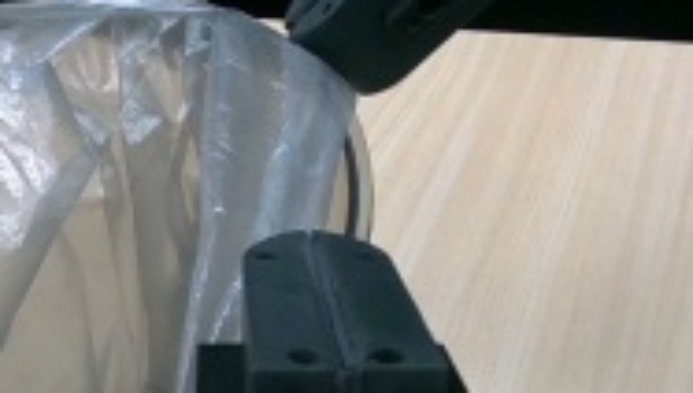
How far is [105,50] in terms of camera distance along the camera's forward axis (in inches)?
7.35

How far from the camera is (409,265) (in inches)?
13.23

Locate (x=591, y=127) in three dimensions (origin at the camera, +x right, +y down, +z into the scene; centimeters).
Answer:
(11.0, -3.1, 38.5)

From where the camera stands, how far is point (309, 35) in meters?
0.17

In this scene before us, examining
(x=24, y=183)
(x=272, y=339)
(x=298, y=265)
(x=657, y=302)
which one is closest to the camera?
(x=272, y=339)

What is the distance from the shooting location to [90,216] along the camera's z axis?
0.597ft

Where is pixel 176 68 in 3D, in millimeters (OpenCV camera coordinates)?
(-40, -30, 185)

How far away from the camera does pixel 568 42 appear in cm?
43.7

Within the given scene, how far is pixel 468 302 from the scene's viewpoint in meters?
0.32

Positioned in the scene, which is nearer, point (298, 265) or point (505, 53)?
point (298, 265)

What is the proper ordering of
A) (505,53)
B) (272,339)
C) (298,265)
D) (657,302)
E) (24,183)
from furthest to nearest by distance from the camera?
(505,53) → (657,302) → (24,183) → (298,265) → (272,339)

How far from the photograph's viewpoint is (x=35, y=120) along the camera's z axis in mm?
180

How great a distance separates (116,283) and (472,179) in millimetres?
219

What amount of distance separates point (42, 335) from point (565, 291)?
205mm

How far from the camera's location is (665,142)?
37.1 cm

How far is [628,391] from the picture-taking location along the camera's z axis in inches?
11.02

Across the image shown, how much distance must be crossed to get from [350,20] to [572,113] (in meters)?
0.25

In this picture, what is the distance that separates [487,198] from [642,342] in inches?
3.68

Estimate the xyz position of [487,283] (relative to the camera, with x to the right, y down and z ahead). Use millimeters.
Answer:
(54, 35, 323)

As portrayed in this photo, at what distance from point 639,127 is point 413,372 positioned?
328 millimetres

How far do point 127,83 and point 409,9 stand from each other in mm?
68

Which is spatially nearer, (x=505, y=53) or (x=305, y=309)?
(x=305, y=309)

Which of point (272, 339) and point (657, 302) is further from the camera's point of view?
point (657, 302)
